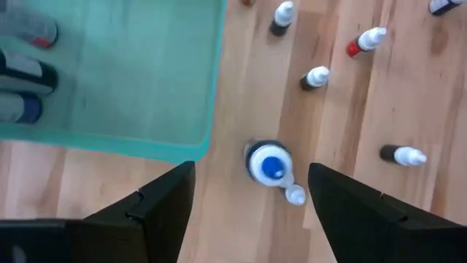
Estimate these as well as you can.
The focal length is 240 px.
With y growing downward, would a filter keeping objects whose y is smaller than the y of the white cap at <372, 37> keep the blue-capped bottle at <268, 157>?
=> No.
If the arms must not cross, with one working from the image's left and the other from its right, which object goes to the left arm, the blue-capped bottle at <268, 157> or the white cap at <372, 37>?
=> The blue-capped bottle.
An arrow in the image starts at the white cap at <372, 37> and ends at the blue-capped bottle at <268, 157>. Ignoring vertical movement, which way does it point, left or right?
=> Left.
